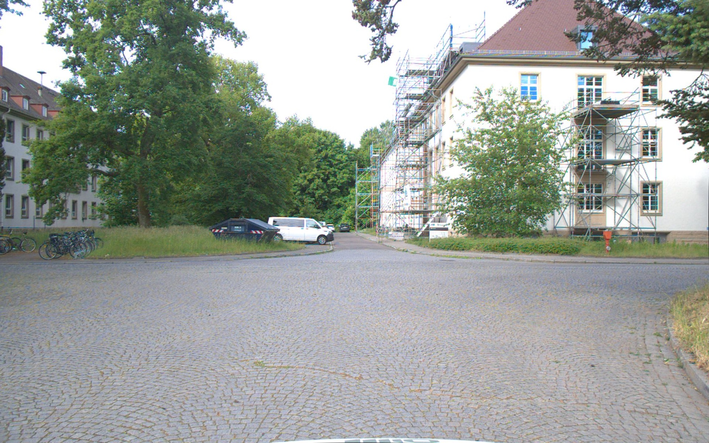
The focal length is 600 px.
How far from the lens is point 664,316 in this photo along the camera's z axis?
10.4 meters

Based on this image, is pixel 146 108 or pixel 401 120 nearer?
pixel 146 108

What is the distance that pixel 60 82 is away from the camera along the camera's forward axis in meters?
43.3

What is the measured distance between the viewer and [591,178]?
132 feet

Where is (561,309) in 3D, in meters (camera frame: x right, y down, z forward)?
(3.76, 1.63, 11.13)

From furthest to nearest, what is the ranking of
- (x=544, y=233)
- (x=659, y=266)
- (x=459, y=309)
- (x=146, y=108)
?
(x=146, y=108)
(x=544, y=233)
(x=659, y=266)
(x=459, y=309)

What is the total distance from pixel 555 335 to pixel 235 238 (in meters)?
25.9

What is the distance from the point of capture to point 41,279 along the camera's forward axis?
16.3 m

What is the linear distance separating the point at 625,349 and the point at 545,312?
9.21 ft

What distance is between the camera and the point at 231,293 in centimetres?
1277

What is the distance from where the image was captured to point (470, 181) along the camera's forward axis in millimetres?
33642

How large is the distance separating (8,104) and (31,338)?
60.7 m

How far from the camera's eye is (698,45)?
5916 millimetres

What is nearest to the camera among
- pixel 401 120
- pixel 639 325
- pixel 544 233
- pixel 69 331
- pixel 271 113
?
pixel 69 331

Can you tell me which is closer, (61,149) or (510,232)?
(510,232)

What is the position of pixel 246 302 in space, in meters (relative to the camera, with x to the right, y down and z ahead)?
(-2.15, 1.53, 11.24)

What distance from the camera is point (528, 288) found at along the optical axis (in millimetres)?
14486

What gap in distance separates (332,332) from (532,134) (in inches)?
1126

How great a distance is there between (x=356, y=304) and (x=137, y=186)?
135ft

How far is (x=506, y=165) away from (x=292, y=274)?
68.7 ft

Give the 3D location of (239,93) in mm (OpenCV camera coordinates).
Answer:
(-13525, -13216, 66439)

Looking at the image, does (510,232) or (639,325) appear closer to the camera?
(639,325)

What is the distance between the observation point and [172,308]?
34.7 ft
